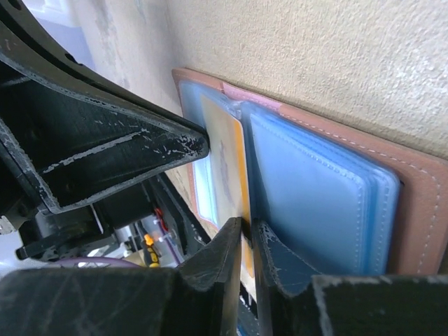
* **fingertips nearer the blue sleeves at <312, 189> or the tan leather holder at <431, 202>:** The blue sleeves.
